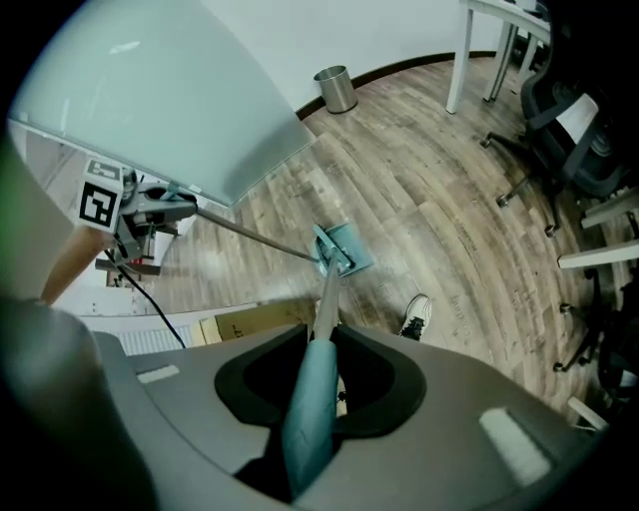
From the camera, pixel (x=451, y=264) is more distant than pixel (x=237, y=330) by 8 centimetres.
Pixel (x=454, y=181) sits 56 centimetres from the camera.
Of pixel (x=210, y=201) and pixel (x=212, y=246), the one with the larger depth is pixel (x=212, y=246).
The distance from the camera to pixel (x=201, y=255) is 128 centimetres.
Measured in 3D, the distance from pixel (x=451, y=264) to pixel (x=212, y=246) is 173 centimetres.
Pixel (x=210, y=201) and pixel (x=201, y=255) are 61 centimetres apart.
